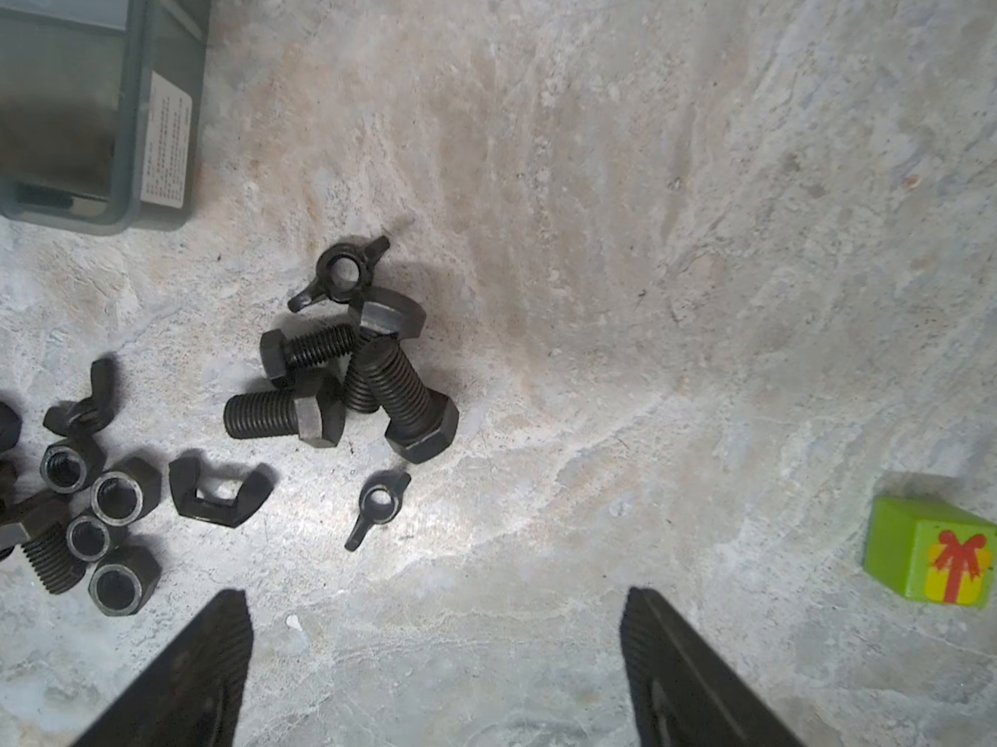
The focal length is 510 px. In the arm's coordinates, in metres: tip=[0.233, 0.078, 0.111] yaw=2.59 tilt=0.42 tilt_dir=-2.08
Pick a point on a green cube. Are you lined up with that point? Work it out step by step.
Green cube: at (934, 547)
Spot straight below the gripper: (445, 444)
Offset right in the image ≈ 0.175 m
Offset up in the image ≈ -0.026 m
Image right, in the arm's axes = (cos(yaw), sin(yaw)) = (cos(2.59), sin(2.59)) = (-0.852, 0.524)
Image up, in the arm's axes = (-sin(yaw), cos(yaw)) = (-0.524, -0.852)
Move = offset right · image right + offset up · image up = 0.175 · (-0.852, 0.524) + (-0.026) · (-0.524, -0.852) = (-0.135, 0.114) m
Goal = tip + move = (0.233, 0.078) + (-0.135, 0.114) = (0.098, 0.192) m
Length of the move = √((-0.135)² + 0.114²) = 0.177 m
Lined up (within 0.02 m)? 0.177 ≥ 0.02, so no
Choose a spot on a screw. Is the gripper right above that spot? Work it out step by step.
Screw: at (289, 355)
Spot straight below the gripper: (445, 444)
Offset right in the image ≈ -0.057 m
Offset up in the image ≈ 0.034 m
Image right, in the arm's axes = (cos(yaw), sin(yaw)) = (cos(2.59), sin(2.59)) = (-0.852, 0.524)
Image up, in the arm's axes = (-sin(yaw), cos(yaw)) = (-0.524, -0.852)
Move = offset right · image right + offset up · image up = -0.057 · (-0.852, 0.524) + 0.034 · (-0.524, -0.852) = (0.031, -0.059) m
Goal = tip + move = (0.233, 0.078) + (0.031, -0.059) = (0.264, 0.019) m
Length of the move = √(0.031² + (-0.059)²) = 0.067 m
Lined up (within 0.02 m)? 0.067 ≥ 0.02, so no
